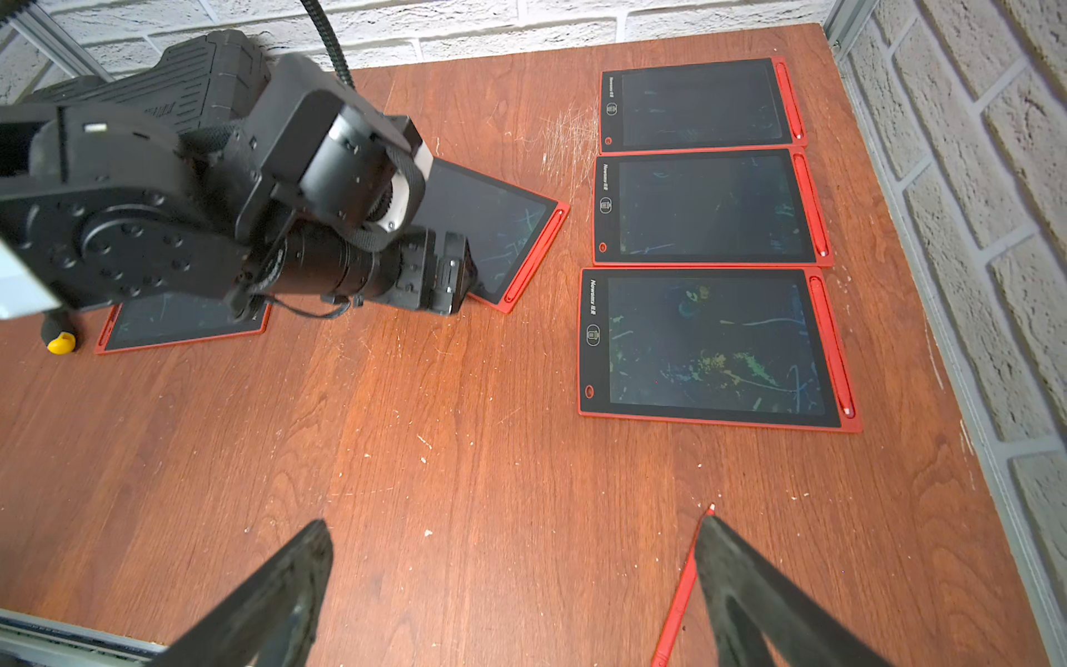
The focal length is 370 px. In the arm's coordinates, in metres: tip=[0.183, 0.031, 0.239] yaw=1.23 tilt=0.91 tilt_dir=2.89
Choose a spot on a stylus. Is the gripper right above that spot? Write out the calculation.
Stylus: pixel (676, 615)
Spot straight below the gripper: (552, 526)
Gap right in the picture ~ 0.088 m
Gap up in the picture ~ -0.053 m
Picture right, in the arm's axes = (cos(yaw), sin(yaw)) = (cos(1.23), sin(1.23)) = (0.334, 0.942)
Picture up, in the arm's axes = (-sin(yaw), cos(yaw)) = (-0.942, 0.334)
Move = gap right * picture right + gap up * picture up = 0.088 * (0.334, 0.942) + (-0.053) * (-0.942, 0.334) = (0.079, 0.065) m
Target = tip + move = (0.183, 0.031) + (0.079, 0.065) = (0.262, 0.096) m
Length of the move = sqrt(0.079**2 + 0.065**2) = 0.102 m
Lined up (within 0.02 m)? 0.102 >= 0.02, so no
